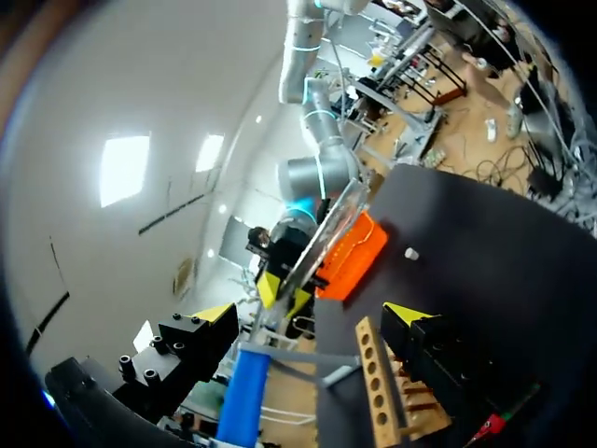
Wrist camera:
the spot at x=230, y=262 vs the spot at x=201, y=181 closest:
the spot at x=201, y=181
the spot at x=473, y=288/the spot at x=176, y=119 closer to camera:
the spot at x=473, y=288
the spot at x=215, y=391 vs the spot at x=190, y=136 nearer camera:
the spot at x=190, y=136
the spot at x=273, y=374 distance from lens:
3.18m
